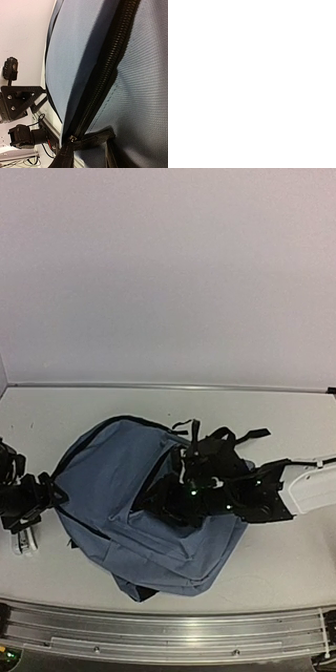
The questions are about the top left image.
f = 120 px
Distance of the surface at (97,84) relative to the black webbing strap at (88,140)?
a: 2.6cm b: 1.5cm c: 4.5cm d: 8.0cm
c: 4.5cm
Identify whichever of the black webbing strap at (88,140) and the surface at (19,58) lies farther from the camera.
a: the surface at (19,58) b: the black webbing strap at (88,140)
a: the surface at (19,58)
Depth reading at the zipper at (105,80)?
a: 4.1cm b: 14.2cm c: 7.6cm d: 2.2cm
c: 7.6cm
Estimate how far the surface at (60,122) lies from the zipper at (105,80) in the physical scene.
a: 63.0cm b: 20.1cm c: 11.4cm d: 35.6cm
d: 35.6cm
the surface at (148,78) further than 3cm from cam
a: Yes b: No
a: Yes
